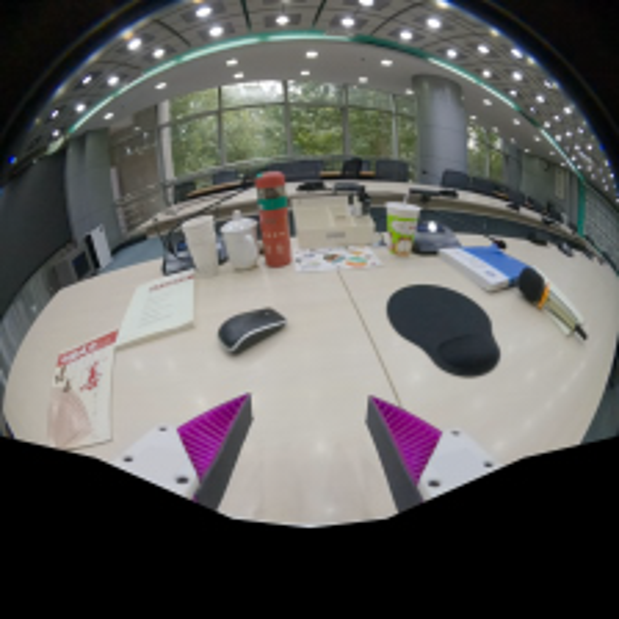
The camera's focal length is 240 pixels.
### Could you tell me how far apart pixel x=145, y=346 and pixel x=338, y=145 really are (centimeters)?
569.3 centimeters.

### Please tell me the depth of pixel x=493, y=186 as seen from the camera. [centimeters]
317.3 centimeters.

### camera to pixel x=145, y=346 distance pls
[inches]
14.0 inches.

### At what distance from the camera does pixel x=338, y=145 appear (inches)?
178.1 inches.

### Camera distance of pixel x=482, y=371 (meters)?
0.273 meters.

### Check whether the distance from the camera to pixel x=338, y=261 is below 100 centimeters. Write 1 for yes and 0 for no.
1

